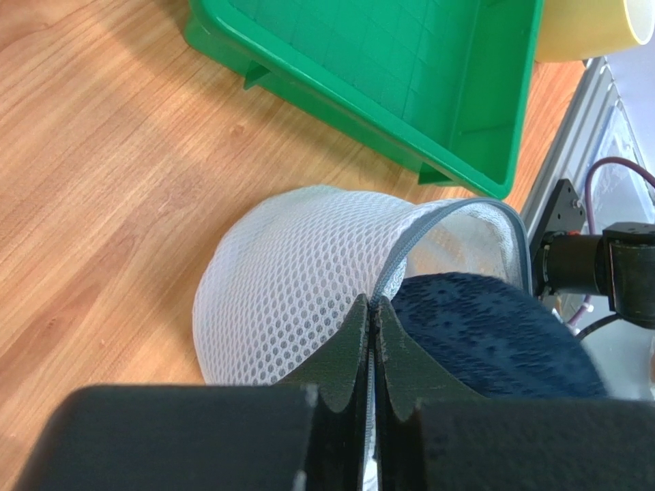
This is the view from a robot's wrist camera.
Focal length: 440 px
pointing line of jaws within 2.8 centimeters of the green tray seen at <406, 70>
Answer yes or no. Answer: No
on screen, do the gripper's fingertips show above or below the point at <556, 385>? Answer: Above
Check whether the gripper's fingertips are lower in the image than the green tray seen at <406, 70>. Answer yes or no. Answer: Yes
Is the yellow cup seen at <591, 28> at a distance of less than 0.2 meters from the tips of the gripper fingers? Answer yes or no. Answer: No
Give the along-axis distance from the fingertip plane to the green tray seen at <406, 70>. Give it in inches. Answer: 9.6
